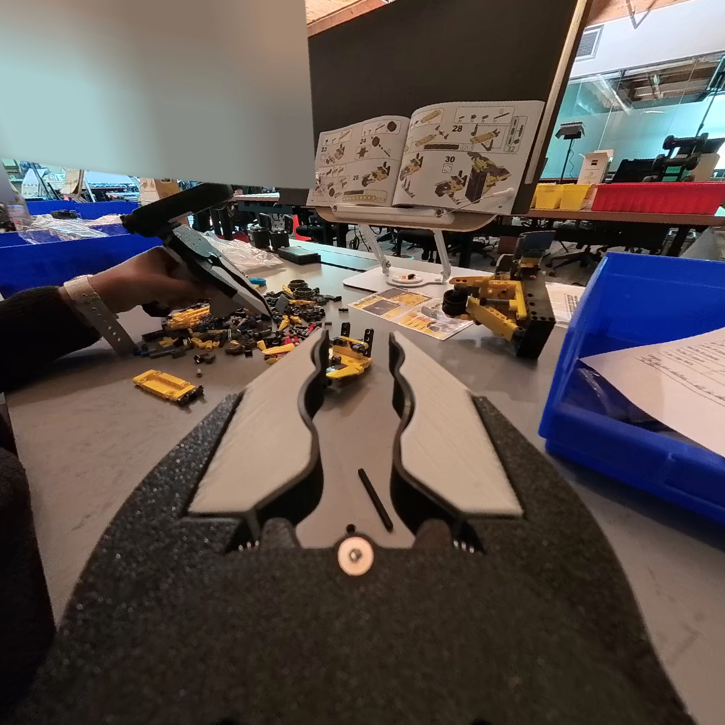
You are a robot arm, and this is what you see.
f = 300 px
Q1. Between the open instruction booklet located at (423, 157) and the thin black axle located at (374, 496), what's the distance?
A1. 17.5 inches

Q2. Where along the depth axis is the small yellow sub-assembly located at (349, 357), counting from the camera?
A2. 13.4 inches

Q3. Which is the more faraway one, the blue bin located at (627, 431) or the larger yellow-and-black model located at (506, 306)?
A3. the larger yellow-and-black model

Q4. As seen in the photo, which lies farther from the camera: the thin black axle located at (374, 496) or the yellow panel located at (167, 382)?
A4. the yellow panel

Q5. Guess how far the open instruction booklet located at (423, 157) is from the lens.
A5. 16.8 inches

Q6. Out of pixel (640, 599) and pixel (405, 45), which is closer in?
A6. pixel (640, 599)

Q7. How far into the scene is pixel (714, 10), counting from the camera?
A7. 154.0 inches

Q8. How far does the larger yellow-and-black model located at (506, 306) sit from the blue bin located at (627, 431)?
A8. 8.7 inches

